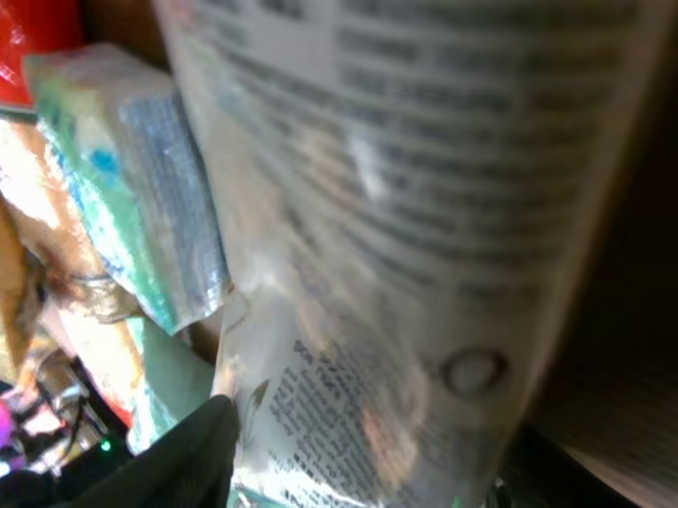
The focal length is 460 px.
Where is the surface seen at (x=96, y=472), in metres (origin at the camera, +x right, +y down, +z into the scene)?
(-0.278, 0.251, 0.534)

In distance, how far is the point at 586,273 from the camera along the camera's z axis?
0.066m

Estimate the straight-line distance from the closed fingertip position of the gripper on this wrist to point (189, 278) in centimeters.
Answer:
7.0

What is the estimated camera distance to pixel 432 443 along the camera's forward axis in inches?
3.25

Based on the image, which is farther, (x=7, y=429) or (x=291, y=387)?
(x=7, y=429)

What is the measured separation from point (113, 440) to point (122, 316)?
0.411 m

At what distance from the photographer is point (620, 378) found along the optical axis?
0.070 metres

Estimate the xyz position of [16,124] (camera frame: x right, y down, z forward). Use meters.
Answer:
(-0.105, -0.042, 0.153)

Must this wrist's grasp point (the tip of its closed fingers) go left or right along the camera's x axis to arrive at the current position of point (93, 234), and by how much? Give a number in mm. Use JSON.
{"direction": "left", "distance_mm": 79}

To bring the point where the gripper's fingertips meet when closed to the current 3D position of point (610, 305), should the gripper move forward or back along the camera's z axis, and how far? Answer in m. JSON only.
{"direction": "back", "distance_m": 0.029}

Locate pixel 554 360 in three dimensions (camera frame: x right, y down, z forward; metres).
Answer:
(0.037, 0.018, 0.077)

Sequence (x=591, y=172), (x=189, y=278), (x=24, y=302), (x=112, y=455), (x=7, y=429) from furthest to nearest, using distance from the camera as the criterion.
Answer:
(x=7, y=429) → (x=112, y=455) → (x=24, y=302) → (x=189, y=278) → (x=591, y=172)

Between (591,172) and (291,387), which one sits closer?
(591,172)

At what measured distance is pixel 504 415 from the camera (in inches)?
3.18

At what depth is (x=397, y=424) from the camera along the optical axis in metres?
0.084

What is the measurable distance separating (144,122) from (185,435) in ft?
0.237

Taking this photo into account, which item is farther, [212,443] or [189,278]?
[189,278]

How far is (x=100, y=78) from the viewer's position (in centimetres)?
11.0

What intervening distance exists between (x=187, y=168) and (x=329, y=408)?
7.2 cm

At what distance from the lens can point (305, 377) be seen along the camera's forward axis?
0.089 meters

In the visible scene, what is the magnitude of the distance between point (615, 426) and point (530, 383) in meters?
0.015

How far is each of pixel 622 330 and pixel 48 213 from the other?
19.4cm

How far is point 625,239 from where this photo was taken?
0.060 meters

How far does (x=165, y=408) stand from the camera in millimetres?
202

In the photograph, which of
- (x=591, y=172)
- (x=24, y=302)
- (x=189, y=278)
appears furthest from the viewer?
(x=24, y=302)

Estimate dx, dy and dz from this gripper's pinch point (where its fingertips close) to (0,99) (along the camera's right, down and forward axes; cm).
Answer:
(-10.9, -8.3, 5.1)
